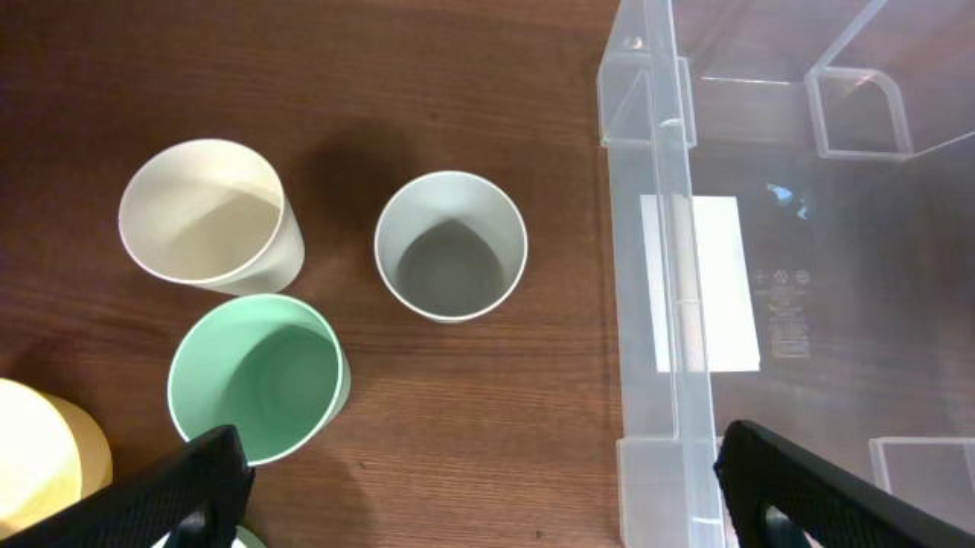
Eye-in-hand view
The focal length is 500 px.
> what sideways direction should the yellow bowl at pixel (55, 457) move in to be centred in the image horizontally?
right
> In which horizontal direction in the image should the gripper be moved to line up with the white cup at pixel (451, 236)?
left
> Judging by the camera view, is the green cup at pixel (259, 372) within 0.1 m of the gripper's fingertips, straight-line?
no
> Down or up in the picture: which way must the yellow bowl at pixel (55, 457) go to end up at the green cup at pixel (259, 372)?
up
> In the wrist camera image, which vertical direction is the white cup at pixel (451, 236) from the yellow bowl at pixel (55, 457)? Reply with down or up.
up
